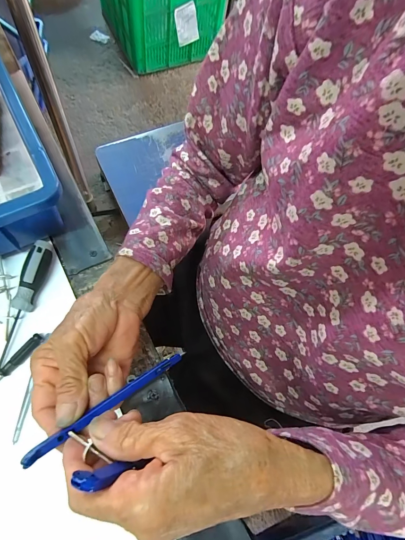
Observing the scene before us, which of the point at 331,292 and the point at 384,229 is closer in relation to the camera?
the point at 384,229

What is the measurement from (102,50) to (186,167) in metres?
1.821

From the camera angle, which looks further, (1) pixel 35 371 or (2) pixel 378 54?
(1) pixel 35 371

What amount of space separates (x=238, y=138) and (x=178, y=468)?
9.68 inches

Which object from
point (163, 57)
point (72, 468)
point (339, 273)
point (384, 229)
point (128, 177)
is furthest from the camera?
point (163, 57)

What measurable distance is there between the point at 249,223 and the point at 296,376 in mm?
150

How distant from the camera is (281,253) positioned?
0.224 meters

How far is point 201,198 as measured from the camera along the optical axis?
30.7cm

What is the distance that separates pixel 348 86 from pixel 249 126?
8.0 cm

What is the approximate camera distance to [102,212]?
107.9 centimetres

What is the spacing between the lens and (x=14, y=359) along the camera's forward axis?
24.8 cm

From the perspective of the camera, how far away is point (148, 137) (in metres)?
1.169

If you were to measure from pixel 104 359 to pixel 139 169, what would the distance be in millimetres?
998

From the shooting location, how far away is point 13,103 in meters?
0.297

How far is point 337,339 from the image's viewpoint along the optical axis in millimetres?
212

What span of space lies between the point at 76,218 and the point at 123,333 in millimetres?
179

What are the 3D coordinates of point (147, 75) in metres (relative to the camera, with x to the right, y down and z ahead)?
(-0.299, -0.967, 1.562)

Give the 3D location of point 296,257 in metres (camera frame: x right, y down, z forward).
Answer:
(0.063, -0.005, 0.207)

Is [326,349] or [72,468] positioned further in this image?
[326,349]

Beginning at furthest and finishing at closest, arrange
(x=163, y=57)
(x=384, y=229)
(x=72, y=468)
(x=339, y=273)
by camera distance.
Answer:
(x=163, y=57) > (x=339, y=273) > (x=384, y=229) > (x=72, y=468)

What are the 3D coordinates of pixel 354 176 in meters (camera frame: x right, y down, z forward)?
(0.078, -0.046, 0.166)

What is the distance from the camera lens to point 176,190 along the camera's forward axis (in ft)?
0.980

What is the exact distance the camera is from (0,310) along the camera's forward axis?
0.905ft
